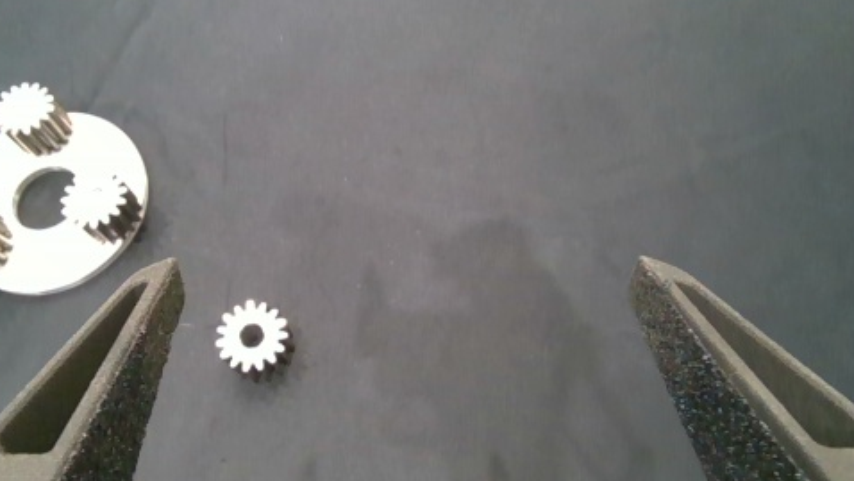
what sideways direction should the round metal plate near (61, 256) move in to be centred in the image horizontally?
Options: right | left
right

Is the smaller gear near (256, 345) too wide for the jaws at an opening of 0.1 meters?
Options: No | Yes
No

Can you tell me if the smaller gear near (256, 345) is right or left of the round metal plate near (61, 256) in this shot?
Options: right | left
right

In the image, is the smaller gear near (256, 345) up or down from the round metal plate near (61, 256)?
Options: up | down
down

